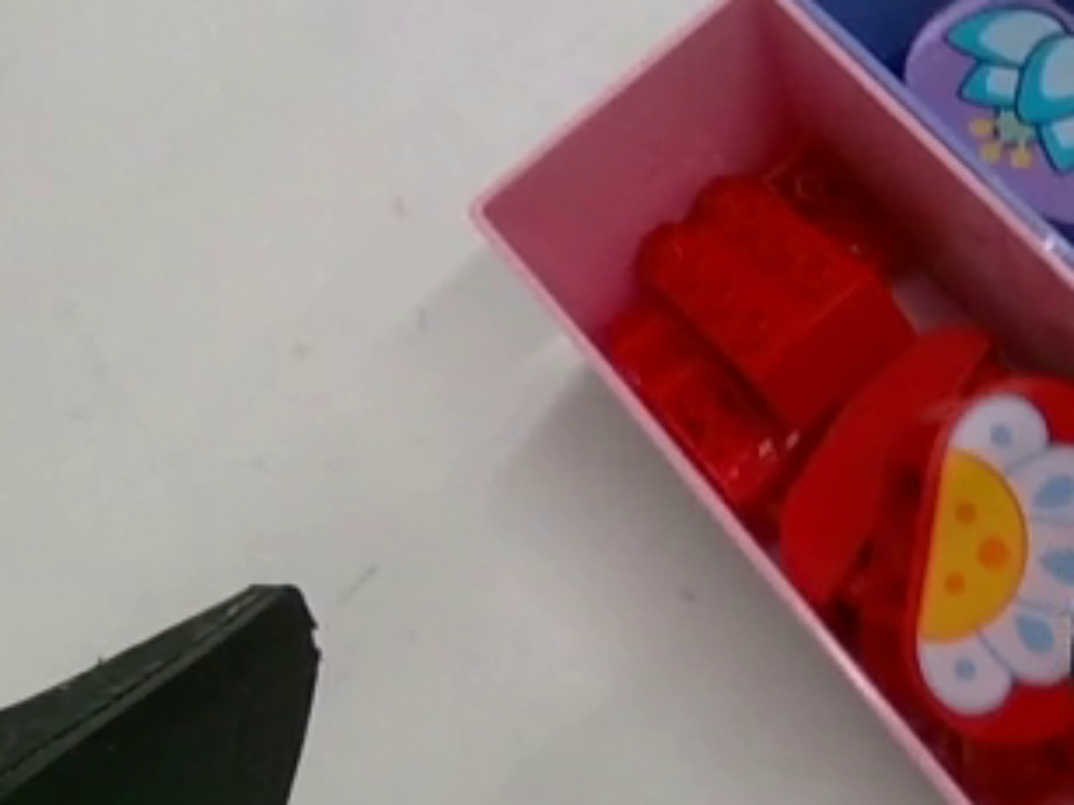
Prompt: Width across the red lego brick at pixel [788, 309], please. Report lengths in cm. Leave out the unit.
Response: 3.2

Prompt: What's the distance to the pink container from the camera position (cm)? Leave out the unit.
Response: 28.3

